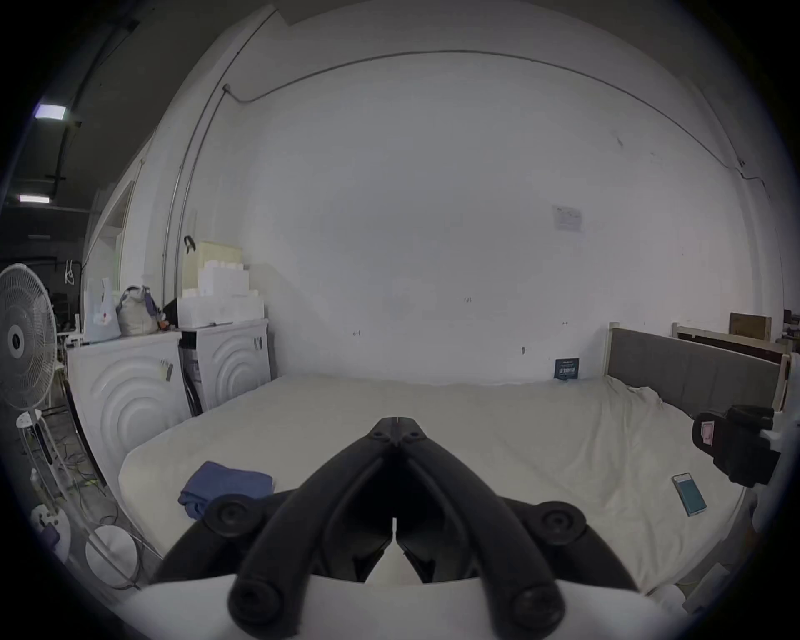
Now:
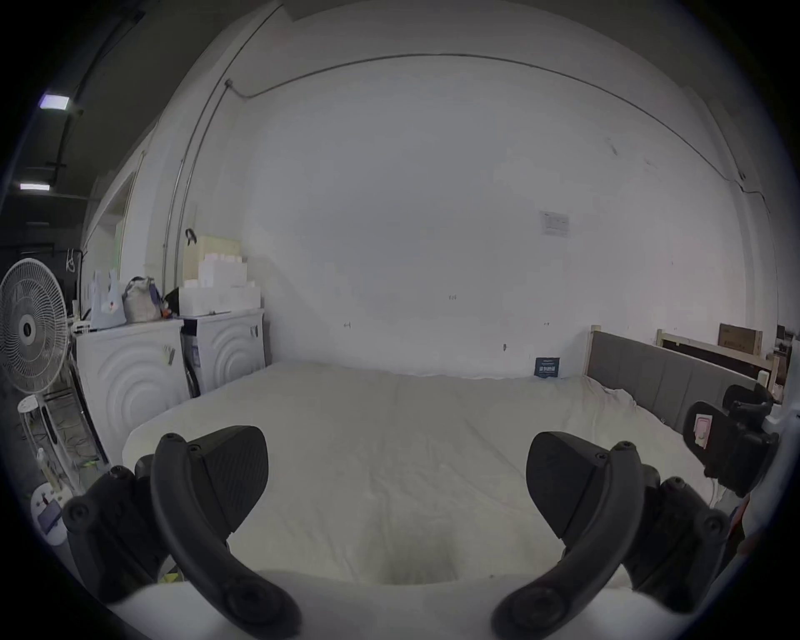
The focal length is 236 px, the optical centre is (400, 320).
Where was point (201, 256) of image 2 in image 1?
[200, 263]
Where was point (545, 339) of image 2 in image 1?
[563, 340]
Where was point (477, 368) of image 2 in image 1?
[496, 374]
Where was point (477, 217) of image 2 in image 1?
[489, 215]
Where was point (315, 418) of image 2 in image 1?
[327, 437]
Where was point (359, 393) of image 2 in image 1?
[373, 406]
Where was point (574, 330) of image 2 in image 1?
[592, 328]
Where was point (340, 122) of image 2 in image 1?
[341, 123]
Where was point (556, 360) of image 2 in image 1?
[576, 361]
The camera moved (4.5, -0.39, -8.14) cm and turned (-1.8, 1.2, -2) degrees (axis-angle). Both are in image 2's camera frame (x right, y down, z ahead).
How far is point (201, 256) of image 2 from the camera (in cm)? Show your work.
Match in image 1: (200, 263)
Lens distortion: too large to triangulate
Estimated depth ≈ 106.0 cm
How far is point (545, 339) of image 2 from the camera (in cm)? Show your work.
Match in image 1: (563, 340)
Lens distortion: too large to triangulate
Estimated depth ≈ 129.6 cm
